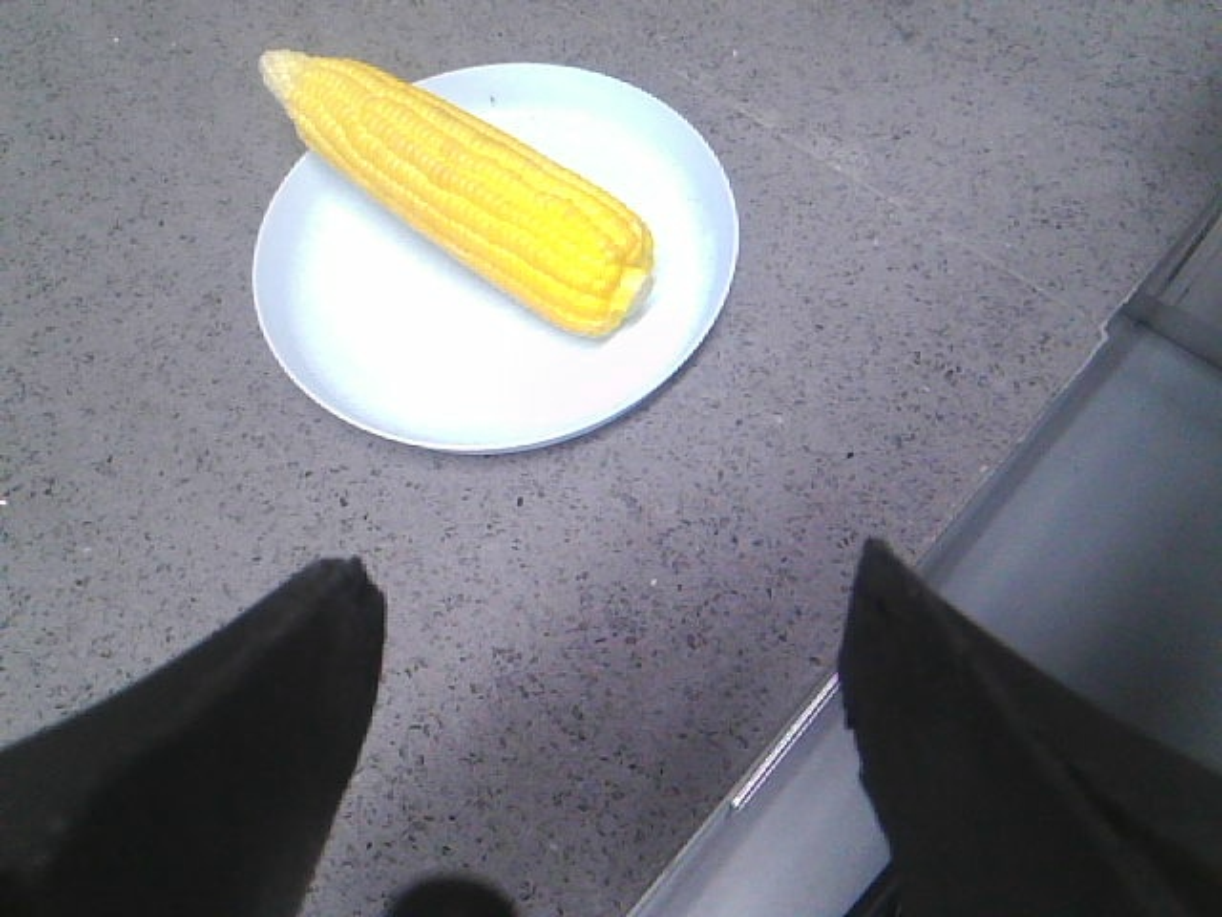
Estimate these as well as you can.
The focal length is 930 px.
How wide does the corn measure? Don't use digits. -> five centimetres
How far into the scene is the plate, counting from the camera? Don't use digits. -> thirty-six centimetres
